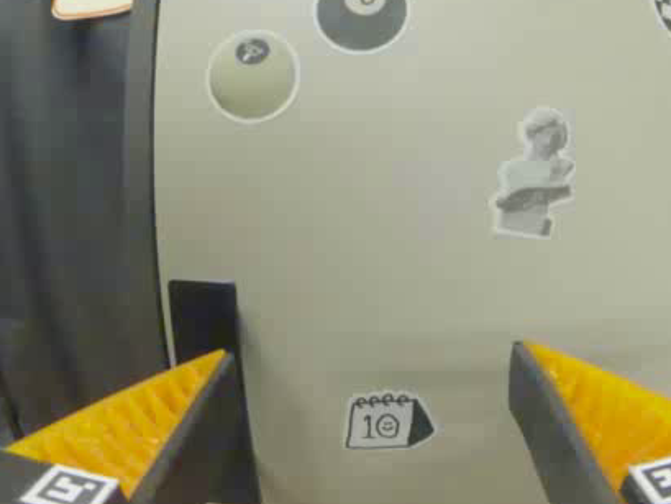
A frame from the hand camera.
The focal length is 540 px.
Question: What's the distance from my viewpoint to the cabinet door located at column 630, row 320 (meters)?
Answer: Around 0.211 m

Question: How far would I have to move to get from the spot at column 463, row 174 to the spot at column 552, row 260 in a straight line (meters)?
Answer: Around 0.056 m

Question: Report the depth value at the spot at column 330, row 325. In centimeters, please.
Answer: Around 23.0 cm

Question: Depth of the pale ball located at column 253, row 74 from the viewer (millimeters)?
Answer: Around 224 mm

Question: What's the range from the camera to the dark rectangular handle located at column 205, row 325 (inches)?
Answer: Around 9.2 in

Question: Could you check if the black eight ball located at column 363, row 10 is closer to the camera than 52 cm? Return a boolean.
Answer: True

